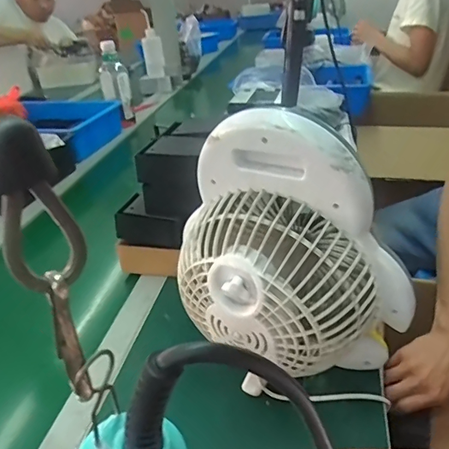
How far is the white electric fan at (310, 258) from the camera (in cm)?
40.2
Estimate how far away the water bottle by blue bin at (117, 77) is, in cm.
130.0
